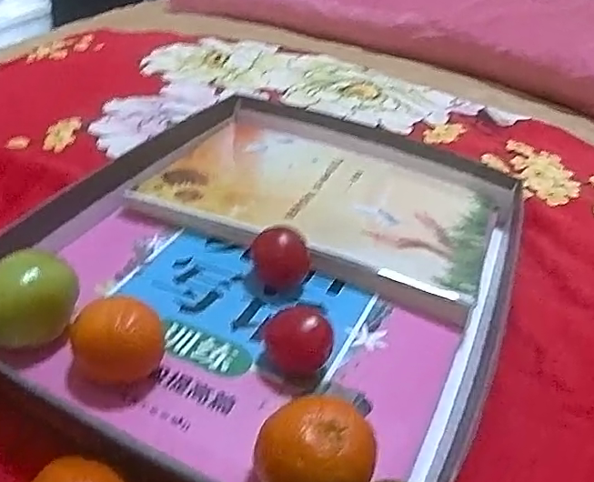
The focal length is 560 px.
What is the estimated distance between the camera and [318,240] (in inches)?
11.69

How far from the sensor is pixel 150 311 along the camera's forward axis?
0.699ft

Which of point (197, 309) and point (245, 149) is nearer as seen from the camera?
point (197, 309)

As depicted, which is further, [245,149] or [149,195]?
[245,149]

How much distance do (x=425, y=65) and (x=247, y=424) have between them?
615 millimetres

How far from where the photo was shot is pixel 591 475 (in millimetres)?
202

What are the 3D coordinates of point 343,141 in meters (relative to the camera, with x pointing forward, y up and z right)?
(0.410, 0.074, 0.035)

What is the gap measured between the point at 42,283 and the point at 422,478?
0.559 feet

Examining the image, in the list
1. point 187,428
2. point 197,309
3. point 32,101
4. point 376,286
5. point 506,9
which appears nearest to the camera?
point 187,428

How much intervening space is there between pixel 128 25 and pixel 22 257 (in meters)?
0.682

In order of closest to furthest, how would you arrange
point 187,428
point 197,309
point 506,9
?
point 187,428 < point 197,309 < point 506,9

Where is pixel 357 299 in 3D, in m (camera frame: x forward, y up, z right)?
(0.276, -0.028, 0.030)

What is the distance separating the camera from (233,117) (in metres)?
0.432

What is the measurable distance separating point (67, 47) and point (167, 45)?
131 mm

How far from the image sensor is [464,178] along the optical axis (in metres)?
0.384

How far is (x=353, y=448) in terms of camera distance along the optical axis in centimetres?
16.5

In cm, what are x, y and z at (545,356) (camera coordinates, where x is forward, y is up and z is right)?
(25.7, -5.0, 12.6)

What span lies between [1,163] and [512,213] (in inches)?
13.76

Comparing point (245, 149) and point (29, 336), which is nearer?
point (29, 336)

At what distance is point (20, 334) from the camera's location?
0.207 meters

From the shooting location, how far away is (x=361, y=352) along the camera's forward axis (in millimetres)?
246

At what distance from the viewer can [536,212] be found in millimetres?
375

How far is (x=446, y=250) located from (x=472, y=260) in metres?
0.016
